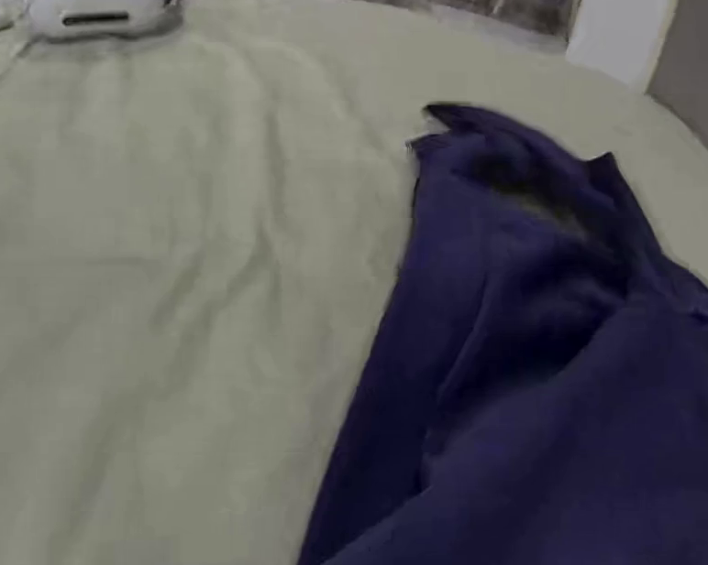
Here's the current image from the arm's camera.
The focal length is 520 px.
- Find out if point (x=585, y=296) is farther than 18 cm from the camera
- yes
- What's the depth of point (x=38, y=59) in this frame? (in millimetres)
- 476 mm
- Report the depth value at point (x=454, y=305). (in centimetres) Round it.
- 28 cm
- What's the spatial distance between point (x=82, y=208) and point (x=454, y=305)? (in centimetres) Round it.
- 23 cm
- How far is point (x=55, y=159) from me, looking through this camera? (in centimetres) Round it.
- 34 cm
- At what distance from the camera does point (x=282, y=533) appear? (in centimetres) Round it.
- 19 cm
